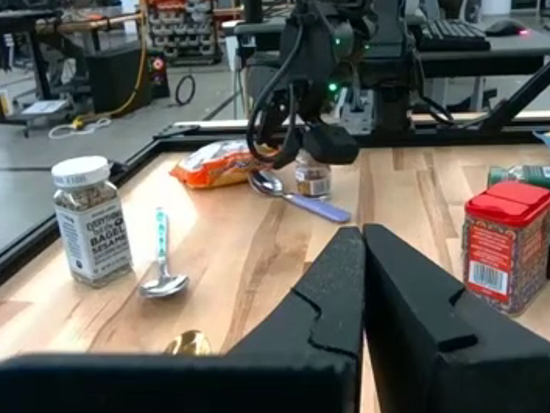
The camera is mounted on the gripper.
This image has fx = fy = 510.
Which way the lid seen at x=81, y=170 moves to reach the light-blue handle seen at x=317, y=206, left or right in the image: right.
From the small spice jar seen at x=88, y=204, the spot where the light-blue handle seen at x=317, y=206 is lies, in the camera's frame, 19.6 cm to the right, 1.5 cm down and 14.1 cm forward.
